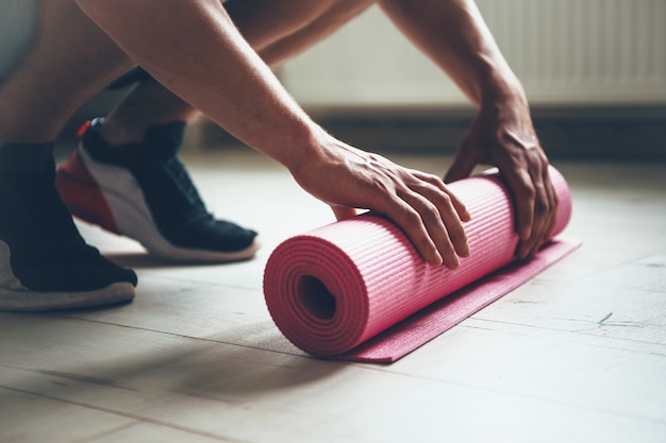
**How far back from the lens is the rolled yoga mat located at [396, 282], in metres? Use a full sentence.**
The rolled yoga mat located at [396, 282] lies at roughly 1.80 metres from the camera.

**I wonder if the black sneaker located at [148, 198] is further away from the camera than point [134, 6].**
Yes

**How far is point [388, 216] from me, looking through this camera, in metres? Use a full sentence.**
Point [388, 216] lies at roughly 1.84 metres from the camera.

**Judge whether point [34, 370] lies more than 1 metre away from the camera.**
Yes

